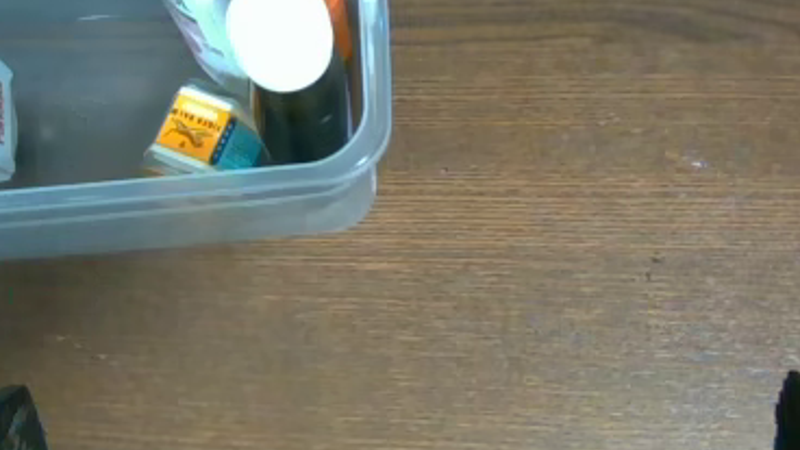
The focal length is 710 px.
please estimate depth for the white cap at (279, 14)
Report lengths in centimeters.
20.6 centimeters
Relative to where the hand is now, is the white cap at (279, 14) left or right?
left
